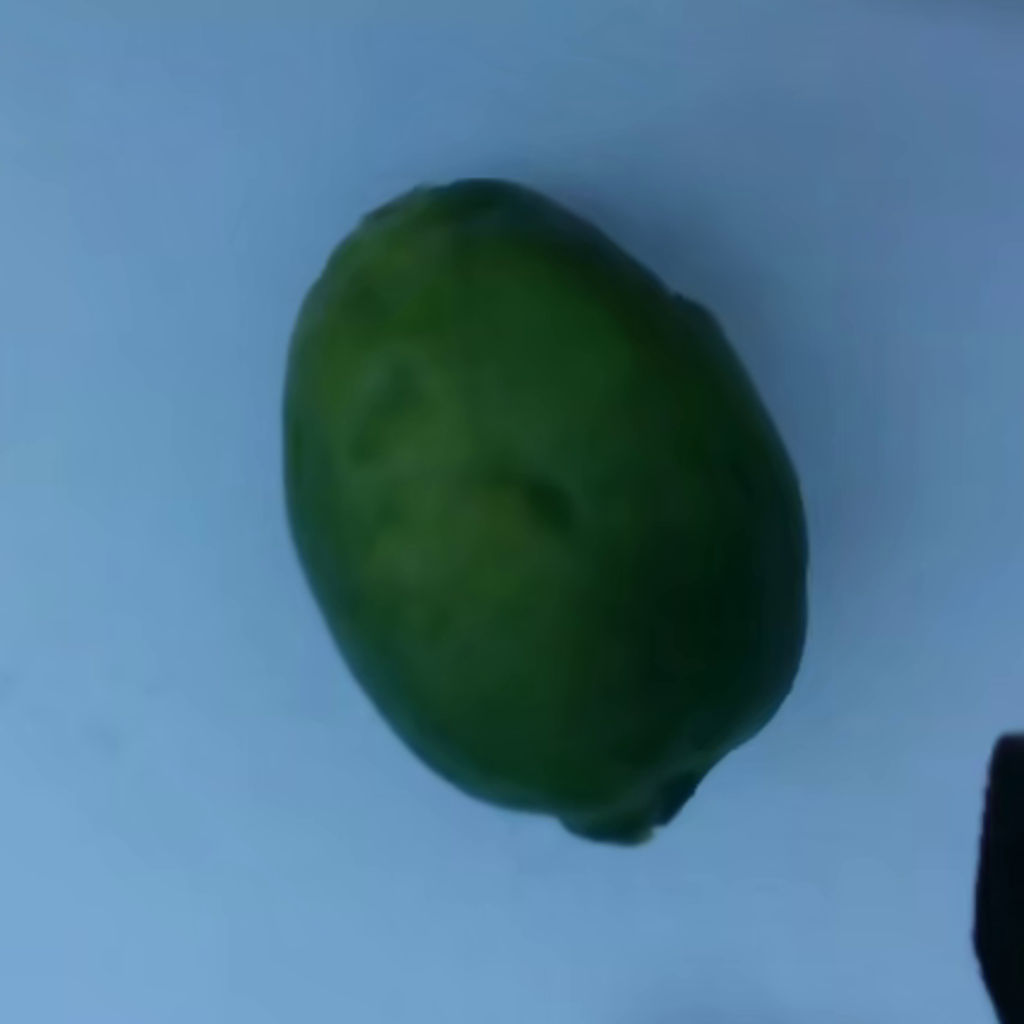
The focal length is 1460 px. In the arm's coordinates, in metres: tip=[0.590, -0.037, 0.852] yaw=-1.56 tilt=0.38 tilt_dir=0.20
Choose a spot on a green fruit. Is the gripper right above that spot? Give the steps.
Green fruit: at (549, 530)
Going straight down, the gripper lands at: (420, 691)
Gap right in the image ≈ 0.014 m
Gap up in the image ≈ 0.020 m
Image right, in the arm's axes = (cos(yaw), sin(yaw)) = (cos(-1.56), sin(-1.56)) = (0.011, -1.000)
Image up, in the arm's axes = (-sin(yaw), cos(yaw)) = (1.000, 0.011)
Move = gap right × image right + gap up × image up = 0.014 × (0.011, -1.000) + 0.020 × (1.000, 0.011) = (0.020, -0.014) m
Target = tip + move = (0.590, -0.037) + (0.020, -0.014) = (0.610, -0.051) m
Length of the move = √(0.020² + (-0.014)²) = 0.024 m
Lined up (within 0.02 m)? 0.024 ≥ 0.02, so no
